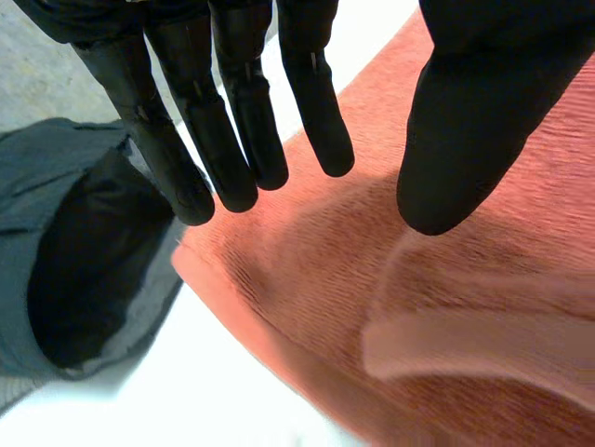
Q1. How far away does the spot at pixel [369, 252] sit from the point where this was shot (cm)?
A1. 17.1 centimetres

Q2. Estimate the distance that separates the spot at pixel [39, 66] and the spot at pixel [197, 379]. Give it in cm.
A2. 55.8 centimetres

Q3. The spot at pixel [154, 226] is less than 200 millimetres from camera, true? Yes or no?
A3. no

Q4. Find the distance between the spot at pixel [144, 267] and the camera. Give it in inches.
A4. 10.6 inches

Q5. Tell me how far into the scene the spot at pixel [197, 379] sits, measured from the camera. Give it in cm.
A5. 18.5 centimetres

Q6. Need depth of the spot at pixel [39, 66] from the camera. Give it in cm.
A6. 52.1 centimetres

